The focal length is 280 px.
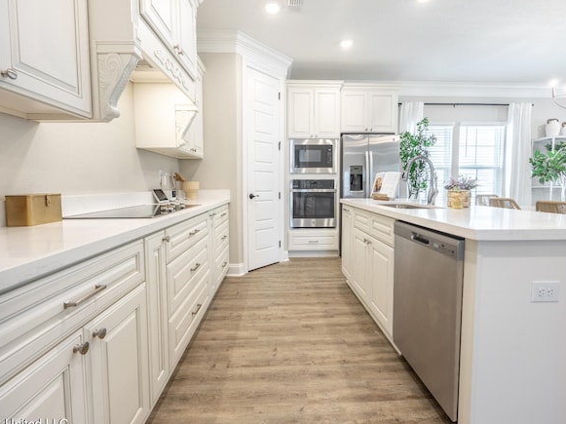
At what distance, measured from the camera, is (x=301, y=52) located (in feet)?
12.5

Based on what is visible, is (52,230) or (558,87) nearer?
(52,230)

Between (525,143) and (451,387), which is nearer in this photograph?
(451,387)

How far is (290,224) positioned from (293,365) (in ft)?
8.93

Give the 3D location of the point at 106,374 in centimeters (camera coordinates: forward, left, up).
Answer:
(89, 55, -50)

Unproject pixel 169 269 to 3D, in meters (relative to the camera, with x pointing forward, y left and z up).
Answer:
(1.42, 0.56, -0.29)

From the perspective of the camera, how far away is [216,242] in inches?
105

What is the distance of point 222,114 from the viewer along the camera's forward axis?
3394mm

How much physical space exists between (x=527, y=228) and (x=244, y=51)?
11.1 ft

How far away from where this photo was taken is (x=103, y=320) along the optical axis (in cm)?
87

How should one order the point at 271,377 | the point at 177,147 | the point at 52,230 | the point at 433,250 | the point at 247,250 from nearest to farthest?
1. the point at 52,230
2. the point at 433,250
3. the point at 271,377
4. the point at 177,147
5. the point at 247,250

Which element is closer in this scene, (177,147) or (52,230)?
(52,230)

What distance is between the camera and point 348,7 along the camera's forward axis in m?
2.83

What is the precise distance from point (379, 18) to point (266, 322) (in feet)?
10.7

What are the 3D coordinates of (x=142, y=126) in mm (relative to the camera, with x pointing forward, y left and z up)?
(2315, 1141, 700)

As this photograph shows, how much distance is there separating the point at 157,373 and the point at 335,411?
86cm

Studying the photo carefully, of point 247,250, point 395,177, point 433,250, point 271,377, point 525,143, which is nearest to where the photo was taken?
point 433,250

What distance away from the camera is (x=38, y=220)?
121 cm

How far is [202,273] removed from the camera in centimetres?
208

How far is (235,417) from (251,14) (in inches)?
134

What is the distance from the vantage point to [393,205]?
258 cm

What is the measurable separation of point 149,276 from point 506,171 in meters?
6.19

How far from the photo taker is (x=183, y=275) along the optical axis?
1.63 m
